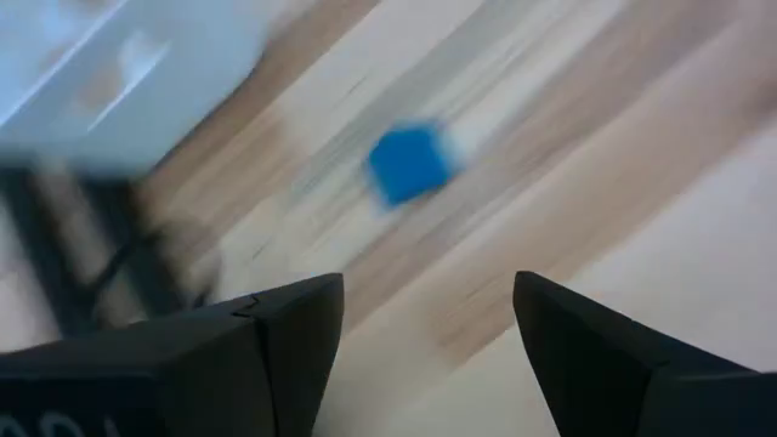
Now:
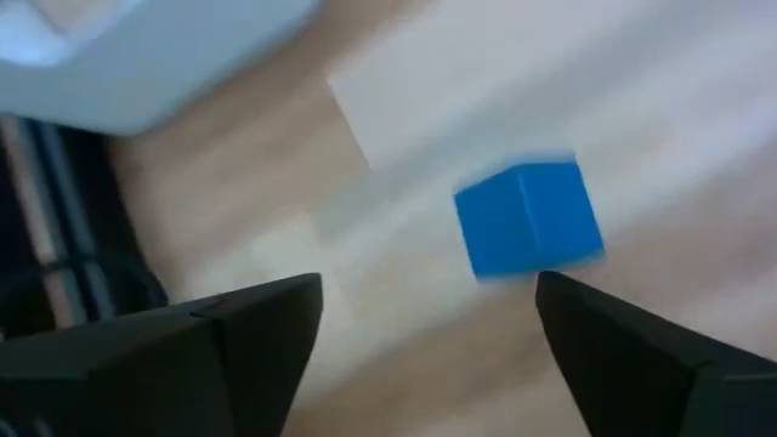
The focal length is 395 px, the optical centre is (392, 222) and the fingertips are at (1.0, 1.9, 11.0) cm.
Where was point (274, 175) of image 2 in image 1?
[248, 175]
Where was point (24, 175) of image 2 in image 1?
[73, 213]
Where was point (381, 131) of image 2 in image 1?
[314, 131]
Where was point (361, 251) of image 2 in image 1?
[311, 211]
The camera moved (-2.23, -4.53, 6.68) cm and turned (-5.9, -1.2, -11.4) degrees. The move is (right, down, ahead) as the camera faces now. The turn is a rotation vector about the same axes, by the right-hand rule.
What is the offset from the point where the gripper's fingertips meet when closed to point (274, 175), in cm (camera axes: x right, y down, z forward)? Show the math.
Same point in image 1: (248, 175)
Lens distortion: small
Without the rotation = (248, 175) rotated by (5.9, 1.2, 11.4) degrees = (271, 106)
Parallax in y = 106 - 175 = -69 px
Pixels from centre = 106 - 222 = -116 px
Depth = (focal length × move down - pixels from centre × move ahead) / parallax = (395 × (-4.53) - (-116) × 6.68) / (-69) = (-1789.35 - (-774.88)) / (-69) = -1014.47 / (-69) = 14.7 cm
Right of the camera = (x - centre x) × depth / focal length = (274 - 392) × 14.7 / 395 = -4.4 cm
Down from the camera = (y - centre y) × depth / focal length = (175 - 222) × 14.7 / 395 = -1.7 cm
From the fingertips = (right, down, depth) - fingertips = (-4.4, -1.7, 14.7) - (1.0, 1.9, 11.0) = (-5.4, -3.6, 3.7) cm
Would the fingertips close on that exact spot? no
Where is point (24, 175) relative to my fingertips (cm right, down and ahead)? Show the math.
Same point in image 1: (73, 213)
Lens distortion: small
Without the rotation = (73, 213) rotated by (5.9, 1.2, 11.4) degrees = (94, 111)
Parallax in x = 94 - 24 = 70 px
Pixels from centre = 94 - 392 = -298 px
Depth = (focal length × move right - pixels from centre × move ahead) / parallax = (395 × (-2.23) - (-298) × 6.68) / 70 = (-880.85 - (-1990.64)) / 70 = 1109.79 / 70 = 15.9 cm
Right of the camera ≈ -15.0 cm
Down from the camera ≈ -1.9 cm
From the fingertips = (right, down, depth) - fingertips = (-15.0, -1.9, 15.9) - (1.0, 1.9, 11.0) = (-16.0, -3.8, 4.9) cm
Would the fingertips close on that exact spot? no
